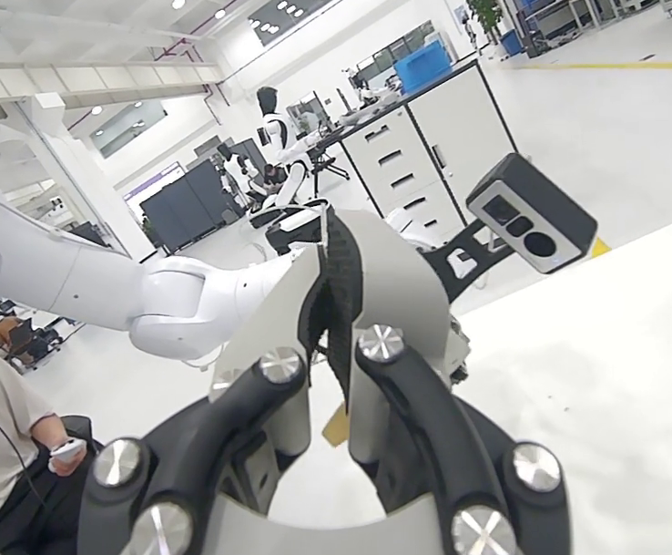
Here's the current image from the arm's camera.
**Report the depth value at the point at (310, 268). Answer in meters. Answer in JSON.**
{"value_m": 0.114}

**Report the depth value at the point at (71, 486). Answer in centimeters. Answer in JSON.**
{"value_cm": 112.5}

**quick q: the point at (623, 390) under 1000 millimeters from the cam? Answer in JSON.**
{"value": true}

